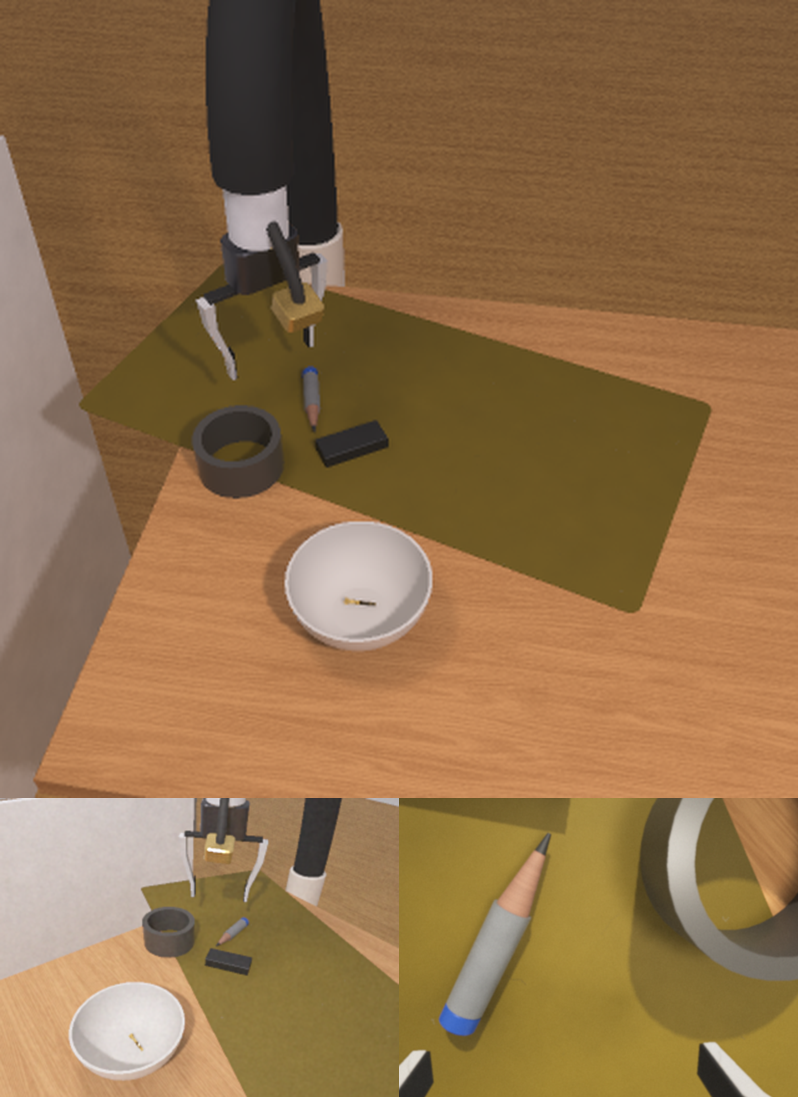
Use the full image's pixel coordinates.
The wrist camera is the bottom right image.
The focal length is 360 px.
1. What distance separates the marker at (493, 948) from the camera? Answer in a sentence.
The marker at (493, 948) lies at roughly 16.0 centimetres from the camera.
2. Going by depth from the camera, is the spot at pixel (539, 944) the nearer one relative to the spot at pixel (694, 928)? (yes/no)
No.
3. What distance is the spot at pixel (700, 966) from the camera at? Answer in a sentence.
Relative to the camera, the spot at pixel (700, 966) sits at a depth of 19.2 centimetres.
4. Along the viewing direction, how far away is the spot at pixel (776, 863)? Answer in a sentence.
The photo places the spot at pixel (776, 863) at a depth of 18.2 centimetres.
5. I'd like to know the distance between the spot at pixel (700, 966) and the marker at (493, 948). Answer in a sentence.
Going straight from the spot at pixel (700, 966) to the marker at (493, 948) covers 10.5 centimetres.
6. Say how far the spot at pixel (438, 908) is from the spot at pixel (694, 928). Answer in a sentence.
The distance of the spot at pixel (438, 908) from the spot at pixel (694, 928) is about 11.9 centimetres.
